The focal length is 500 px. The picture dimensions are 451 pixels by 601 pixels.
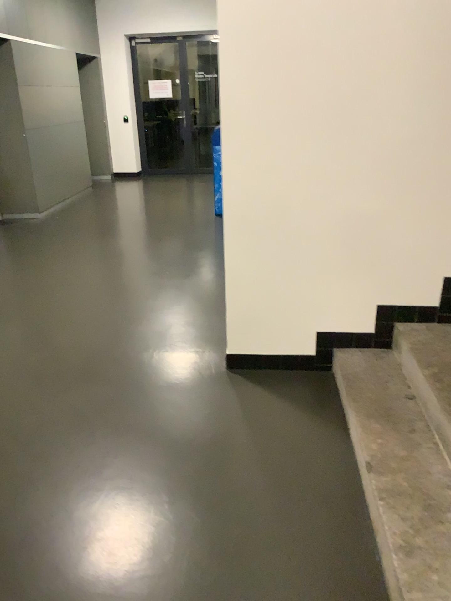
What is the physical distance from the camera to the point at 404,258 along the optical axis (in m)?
2.46

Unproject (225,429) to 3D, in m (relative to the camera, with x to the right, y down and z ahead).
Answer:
(0.00, 0.62, 2.28)

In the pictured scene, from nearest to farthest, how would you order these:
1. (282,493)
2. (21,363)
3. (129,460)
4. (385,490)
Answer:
1. (385,490)
2. (282,493)
3. (129,460)
4. (21,363)

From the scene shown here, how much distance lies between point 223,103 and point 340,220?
78 cm

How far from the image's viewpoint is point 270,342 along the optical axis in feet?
8.84

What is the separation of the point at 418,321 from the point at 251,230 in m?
0.97

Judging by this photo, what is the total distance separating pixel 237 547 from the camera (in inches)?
66.9

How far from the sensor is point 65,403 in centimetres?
252

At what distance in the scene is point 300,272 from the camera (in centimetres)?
253

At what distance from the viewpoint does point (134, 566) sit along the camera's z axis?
164 centimetres

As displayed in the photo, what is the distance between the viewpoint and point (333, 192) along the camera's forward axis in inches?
93.4

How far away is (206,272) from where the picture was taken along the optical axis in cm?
437

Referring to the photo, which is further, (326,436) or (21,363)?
(21,363)

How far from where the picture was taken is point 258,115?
227cm

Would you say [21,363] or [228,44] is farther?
[21,363]

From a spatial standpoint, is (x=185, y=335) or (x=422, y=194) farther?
(x=185, y=335)

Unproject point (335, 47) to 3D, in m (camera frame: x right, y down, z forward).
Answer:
(0.48, -1.06, 2.14)

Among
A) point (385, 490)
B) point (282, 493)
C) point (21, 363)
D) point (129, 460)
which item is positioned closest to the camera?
point (385, 490)

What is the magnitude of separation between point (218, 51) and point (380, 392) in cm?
172

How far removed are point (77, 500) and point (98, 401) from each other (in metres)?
0.66

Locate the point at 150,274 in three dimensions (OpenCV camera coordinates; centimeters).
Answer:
(-64, -17, 431)

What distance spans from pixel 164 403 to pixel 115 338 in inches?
33.9

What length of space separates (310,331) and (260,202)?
74 centimetres
